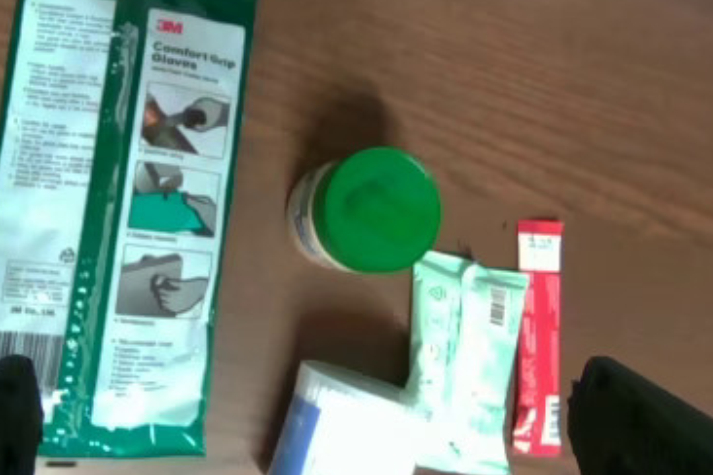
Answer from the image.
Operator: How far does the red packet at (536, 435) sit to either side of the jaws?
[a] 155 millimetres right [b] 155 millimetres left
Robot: [a] 155 millimetres right
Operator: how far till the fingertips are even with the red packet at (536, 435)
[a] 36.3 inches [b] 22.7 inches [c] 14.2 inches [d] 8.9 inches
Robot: [d] 8.9 inches
